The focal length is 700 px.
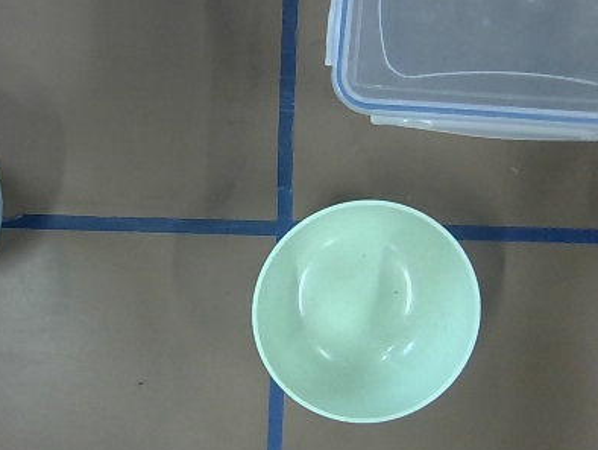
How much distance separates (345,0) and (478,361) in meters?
0.254

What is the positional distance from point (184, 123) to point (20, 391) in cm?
21.4

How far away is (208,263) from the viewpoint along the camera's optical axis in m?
0.463

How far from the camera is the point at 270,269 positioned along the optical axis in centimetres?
41.6

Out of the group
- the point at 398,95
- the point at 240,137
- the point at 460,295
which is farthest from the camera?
the point at 240,137

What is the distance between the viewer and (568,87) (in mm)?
395

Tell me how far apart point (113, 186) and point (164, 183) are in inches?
1.34

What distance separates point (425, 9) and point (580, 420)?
0.296 m

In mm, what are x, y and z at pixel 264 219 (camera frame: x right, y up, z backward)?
(-23, 4, -462)

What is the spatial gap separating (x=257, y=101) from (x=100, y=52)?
0.105 meters

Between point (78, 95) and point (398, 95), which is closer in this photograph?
point (398, 95)

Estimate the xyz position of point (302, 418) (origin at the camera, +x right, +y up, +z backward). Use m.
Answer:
(0.002, -0.132, -0.479)

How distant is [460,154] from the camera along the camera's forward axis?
0.466 meters

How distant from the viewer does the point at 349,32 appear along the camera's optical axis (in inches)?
14.84

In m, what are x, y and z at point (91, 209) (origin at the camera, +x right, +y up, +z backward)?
(-0.137, 0.011, -0.454)

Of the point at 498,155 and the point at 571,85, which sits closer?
the point at 571,85

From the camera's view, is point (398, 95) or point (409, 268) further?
point (409, 268)

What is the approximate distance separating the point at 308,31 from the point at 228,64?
5.5 cm

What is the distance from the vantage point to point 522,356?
0.483 metres

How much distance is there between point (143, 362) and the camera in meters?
0.468

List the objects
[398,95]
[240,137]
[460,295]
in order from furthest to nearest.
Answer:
[240,137] > [460,295] > [398,95]

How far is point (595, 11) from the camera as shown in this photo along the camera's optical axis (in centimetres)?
39.6

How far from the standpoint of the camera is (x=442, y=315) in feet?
1.450
